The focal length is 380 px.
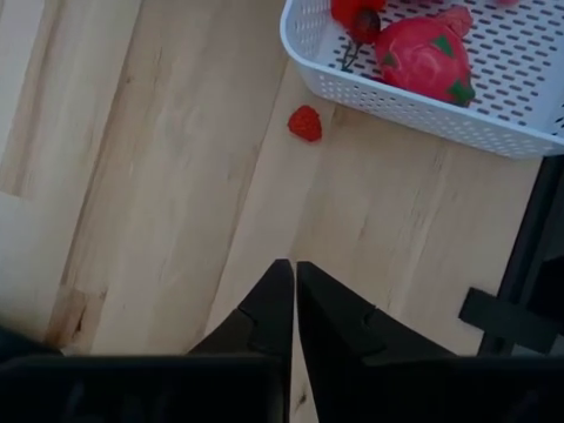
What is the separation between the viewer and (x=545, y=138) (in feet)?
0.65

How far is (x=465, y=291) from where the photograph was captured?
0.29 meters

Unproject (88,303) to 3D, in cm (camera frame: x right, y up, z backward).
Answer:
(-16.9, -8.1, -32.1)

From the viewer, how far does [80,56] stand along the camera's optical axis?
325 mm

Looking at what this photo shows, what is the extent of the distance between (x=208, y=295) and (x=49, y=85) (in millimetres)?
236

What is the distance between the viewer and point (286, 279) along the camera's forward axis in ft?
0.30

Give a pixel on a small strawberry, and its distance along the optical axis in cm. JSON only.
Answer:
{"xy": [306, 122], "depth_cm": 29.0}

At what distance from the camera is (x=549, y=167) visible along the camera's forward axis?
0.926ft

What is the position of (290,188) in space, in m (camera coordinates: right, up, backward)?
(0.006, 0.018, -0.303)

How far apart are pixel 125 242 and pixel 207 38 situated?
185 mm

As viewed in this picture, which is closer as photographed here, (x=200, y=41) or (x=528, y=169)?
(x=528, y=169)

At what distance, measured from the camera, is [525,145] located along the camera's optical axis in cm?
22.5

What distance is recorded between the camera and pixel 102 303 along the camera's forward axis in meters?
0.32

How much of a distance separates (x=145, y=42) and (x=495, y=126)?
0.899ft

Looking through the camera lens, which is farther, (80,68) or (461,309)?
(80,68)

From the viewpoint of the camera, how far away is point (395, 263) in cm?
29.3

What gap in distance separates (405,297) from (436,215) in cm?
6.6

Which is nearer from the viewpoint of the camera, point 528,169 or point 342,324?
point 342,324
